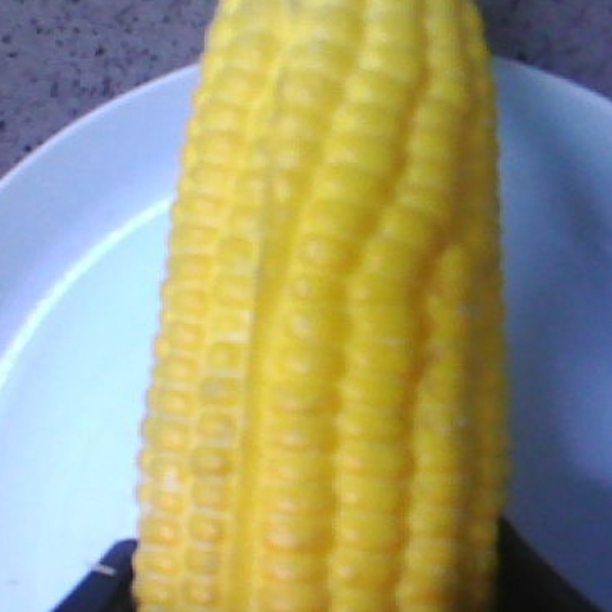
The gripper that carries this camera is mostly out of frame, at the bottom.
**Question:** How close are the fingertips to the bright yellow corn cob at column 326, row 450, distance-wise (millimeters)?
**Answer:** Estimated at 32 mm.

